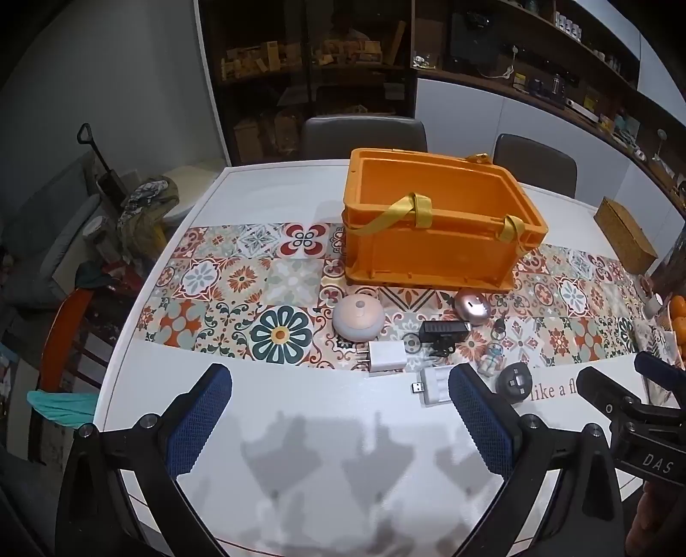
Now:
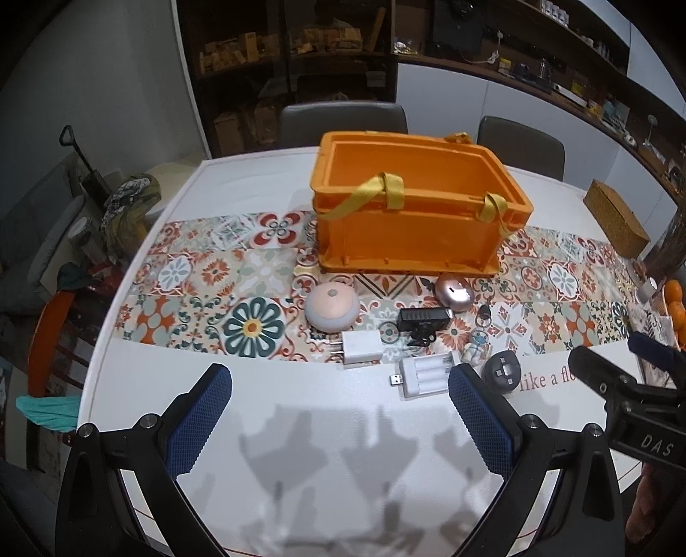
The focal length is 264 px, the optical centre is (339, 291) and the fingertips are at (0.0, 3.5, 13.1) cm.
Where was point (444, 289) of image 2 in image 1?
[463, 303]
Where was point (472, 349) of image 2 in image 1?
[488, 361]
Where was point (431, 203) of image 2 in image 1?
[456, 223]
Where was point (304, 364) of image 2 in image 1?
[328, 371]
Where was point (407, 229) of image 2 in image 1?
[430, 245]
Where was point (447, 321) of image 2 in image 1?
[465, 333]
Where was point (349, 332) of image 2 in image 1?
[375, 342]
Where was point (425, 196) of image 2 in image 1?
[451, 217]
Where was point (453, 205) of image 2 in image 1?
[476, 225]
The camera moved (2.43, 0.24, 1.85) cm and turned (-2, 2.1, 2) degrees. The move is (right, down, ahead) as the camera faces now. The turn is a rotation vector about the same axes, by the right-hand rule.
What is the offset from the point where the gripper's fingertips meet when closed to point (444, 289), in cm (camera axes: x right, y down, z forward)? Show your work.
Match in image 1: (463, 303)
Lens distortion: small
With the camera's turn undone = (463, 303) rotated by (2, -2.1, -2) degrees = (451, 290)
Parallax in x = 451 - 444 = 7 px, too small to triangulate
Depth by eye ≈ 34.6 cm
Right of the camera ≈ 14.5 cm
Down from the camera ≈ -0.3 cm
Offset = (right, down, depth) - fingertips = (14.5, -0.3, 34.6) - (0.0, 3.5, 13.1) = (14.5, -3.8, 21.5) cm
Would closing now pinch that exact spot? no
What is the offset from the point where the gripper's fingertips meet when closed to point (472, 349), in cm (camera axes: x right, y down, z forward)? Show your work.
Match in image 1: (488, 361)
Lens distortion: too large to triangulate
Depth by eye ≈ 30.1 cm
Right of the camera ≈ 17.0 cm
Down from the camera ≈ 7.4 cm
Offset = (right, down, depth) - fingertips = (17.0, 7.4, 30.1) - (0.0, 3.5, 13.1) = (17.0, 3.9, 17.0) cm
Would closing now pinch that exact spot? no
